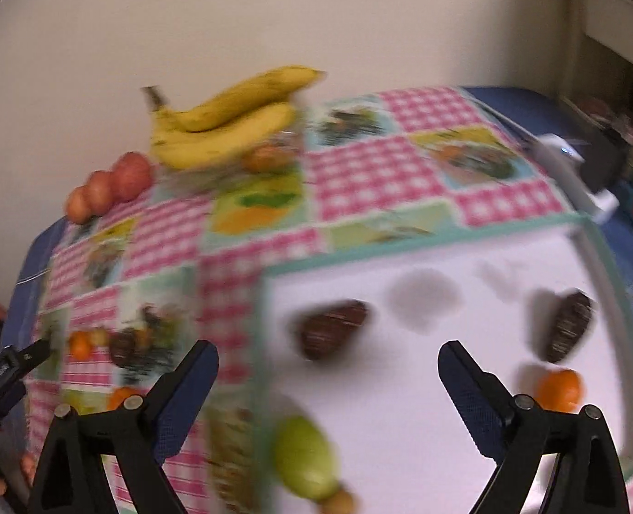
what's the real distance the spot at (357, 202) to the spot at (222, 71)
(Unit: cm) Roughly 29.6 centimetres
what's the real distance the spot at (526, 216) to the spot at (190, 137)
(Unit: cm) Roughly 36.5 centimetres
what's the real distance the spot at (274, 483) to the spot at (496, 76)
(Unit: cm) Roughly 61.1 centimetres
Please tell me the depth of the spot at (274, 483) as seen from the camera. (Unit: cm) Roughly 13.5 centimetres
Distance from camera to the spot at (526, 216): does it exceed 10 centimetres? Yes
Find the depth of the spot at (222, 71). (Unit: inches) Roughly 13.1 inches
